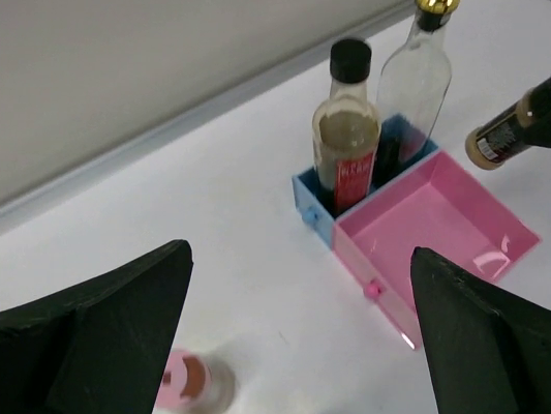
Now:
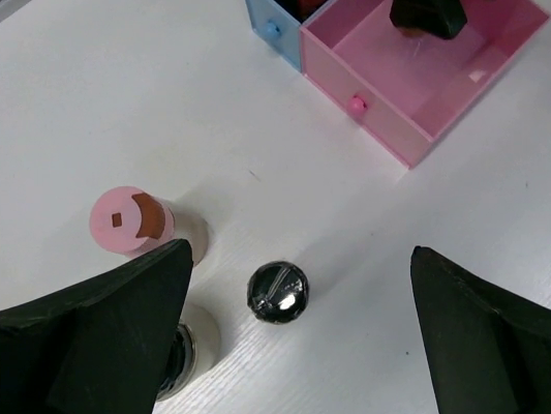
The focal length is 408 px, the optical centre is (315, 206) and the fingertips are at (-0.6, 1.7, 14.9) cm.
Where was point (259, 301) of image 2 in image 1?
out of view
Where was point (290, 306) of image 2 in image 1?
out of view
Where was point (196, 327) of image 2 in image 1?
out of view
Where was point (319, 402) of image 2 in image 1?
out of view
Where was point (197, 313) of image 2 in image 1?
out of view
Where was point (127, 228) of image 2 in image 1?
[174, 386]
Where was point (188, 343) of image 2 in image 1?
out of view
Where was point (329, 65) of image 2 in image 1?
[353, 255]
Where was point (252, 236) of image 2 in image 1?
[272, 395]
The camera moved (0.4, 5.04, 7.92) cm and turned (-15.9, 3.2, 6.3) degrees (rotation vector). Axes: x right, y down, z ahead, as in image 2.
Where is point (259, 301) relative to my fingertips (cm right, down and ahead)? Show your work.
Match in image 1: out of view, so can't triangulate
Depth by eye ≈ 26.2 cm
Right of the camera = (x - centre x) · depth / focal length = (259 - 315) · 26.2 / 408 = -3.6 cm
Down from the camera = (y - centre y) · depth / focal length = (301 - 206) · 26.2 / 408 = 6.1 cm
Offset = (right, down, depth) - fingertips = (-3.6, 6.1, 26.2) - (-0.6, 1.7, 14.9) = (-3.0, 4.4, 11.3) cm
Between the fingers? no
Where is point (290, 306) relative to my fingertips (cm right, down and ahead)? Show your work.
Match in image 1: out of view, so can't triangulate
Depth by eye ≈ 26.1 cm
Right of the camera = (x - centre x) · depth / focal length = (290 - 315) · 26.1 / 408 = -1.6 cm
Down from the camera = (y - centre y) · depth / focal length = (306 - 206) · 26.1 / 408 = 6.4 cm
Offset = (right, down, depth) - fingertips = (-1.6, 6.4, 26.1) - (-0.6, 1.7, 14.9) = (-1.0, 4.7, 11.2) cm
Between the fingers? no
